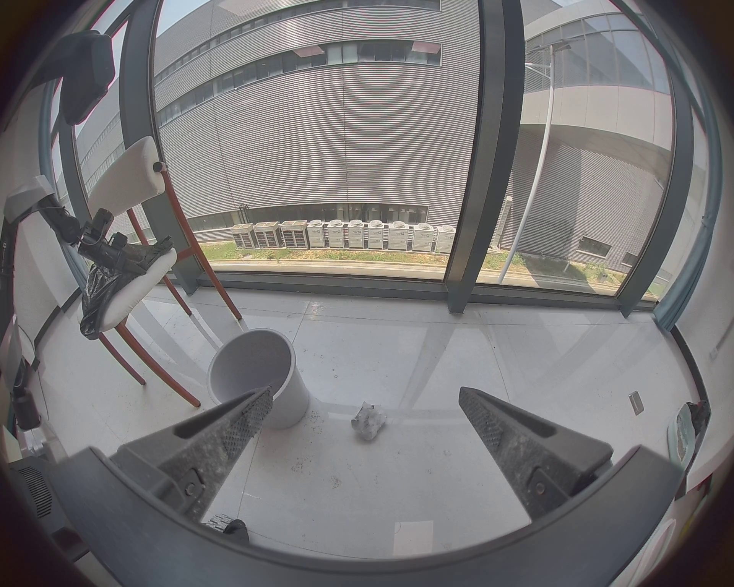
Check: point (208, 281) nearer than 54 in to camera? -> yes
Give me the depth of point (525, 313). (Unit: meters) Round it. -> 0.83
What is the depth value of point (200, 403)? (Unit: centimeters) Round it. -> 51
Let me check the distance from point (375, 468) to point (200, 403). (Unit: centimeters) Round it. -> 61
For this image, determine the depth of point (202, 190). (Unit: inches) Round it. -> 29
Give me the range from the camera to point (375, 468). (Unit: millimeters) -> 420
